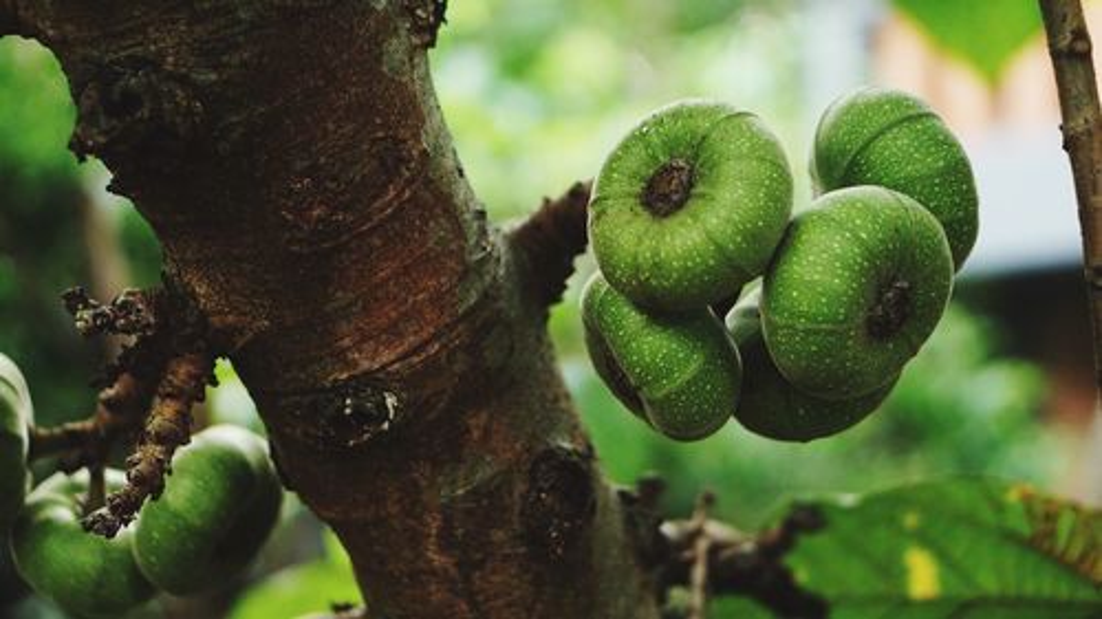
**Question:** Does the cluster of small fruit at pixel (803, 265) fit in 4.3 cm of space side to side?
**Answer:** No.

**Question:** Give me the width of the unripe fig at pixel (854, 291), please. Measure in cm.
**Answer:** 4.1

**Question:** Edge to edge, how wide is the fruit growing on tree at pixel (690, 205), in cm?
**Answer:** 4.2

